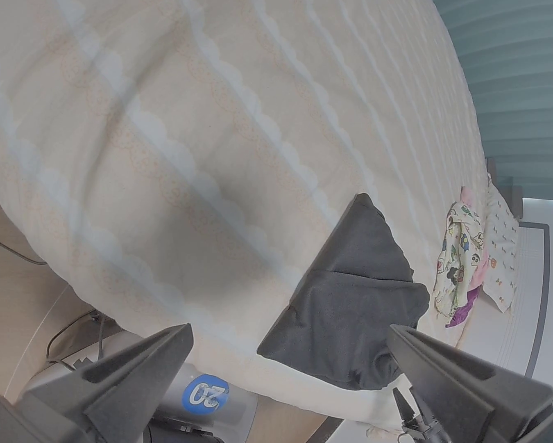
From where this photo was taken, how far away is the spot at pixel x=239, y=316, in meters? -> 0.172
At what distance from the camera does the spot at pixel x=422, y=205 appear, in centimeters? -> 35.5
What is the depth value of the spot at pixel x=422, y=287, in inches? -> 13.0
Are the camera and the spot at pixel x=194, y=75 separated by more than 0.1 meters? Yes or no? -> Yes.
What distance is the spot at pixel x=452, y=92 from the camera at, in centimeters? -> 51.3
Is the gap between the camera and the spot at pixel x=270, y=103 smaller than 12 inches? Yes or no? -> Yes.
